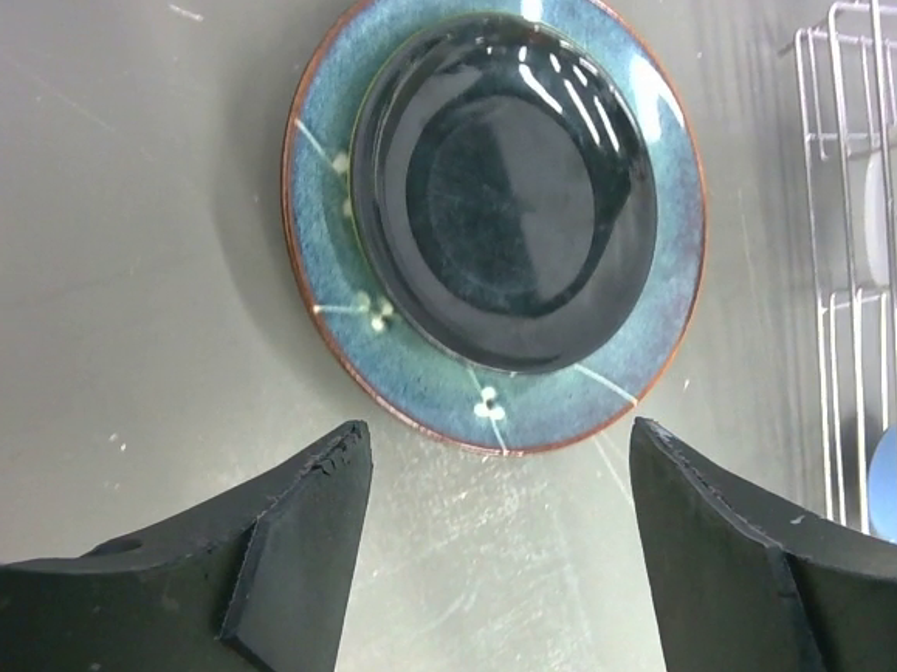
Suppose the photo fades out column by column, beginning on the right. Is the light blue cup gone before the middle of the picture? yes
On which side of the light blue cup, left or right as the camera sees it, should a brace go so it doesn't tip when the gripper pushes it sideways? right
